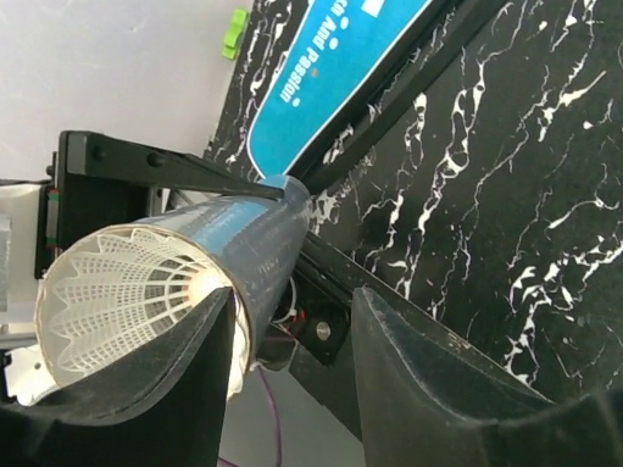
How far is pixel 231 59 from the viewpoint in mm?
759

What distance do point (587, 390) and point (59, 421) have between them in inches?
16.32

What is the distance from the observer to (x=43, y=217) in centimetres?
26.4

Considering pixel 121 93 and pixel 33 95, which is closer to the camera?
pixel 33 95

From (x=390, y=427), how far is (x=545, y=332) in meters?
0.361

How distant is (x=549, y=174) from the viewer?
407 mm

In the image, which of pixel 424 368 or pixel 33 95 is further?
pixel 33 95

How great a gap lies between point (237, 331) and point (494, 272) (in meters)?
0.331

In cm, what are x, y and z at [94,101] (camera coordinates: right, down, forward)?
(-28.8, -17.4, 68.7)

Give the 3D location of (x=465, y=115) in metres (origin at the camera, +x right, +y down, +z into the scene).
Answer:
(0.134, -0.103, 0.462)

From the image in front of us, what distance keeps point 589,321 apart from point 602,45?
0.199 meters

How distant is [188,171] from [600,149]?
29.1 cm

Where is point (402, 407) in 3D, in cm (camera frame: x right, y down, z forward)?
(1.3, 2.5, 7.5)

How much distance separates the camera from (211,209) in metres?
0.226

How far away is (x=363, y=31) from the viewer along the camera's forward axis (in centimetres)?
53.4

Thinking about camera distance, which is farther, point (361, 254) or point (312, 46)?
point (312, 46)

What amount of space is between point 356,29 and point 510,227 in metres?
0.260

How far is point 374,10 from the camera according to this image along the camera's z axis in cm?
52.4

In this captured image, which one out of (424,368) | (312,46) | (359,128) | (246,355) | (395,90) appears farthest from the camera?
(312,46)

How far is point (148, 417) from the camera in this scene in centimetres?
6.4

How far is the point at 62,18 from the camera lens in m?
0.620

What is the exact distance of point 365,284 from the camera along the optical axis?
1.767 feet

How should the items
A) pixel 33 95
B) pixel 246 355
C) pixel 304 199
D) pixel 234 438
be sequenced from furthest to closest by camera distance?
pixel 234 438 > pixel 33 95 > pixel 304 199 > pixel 246 355
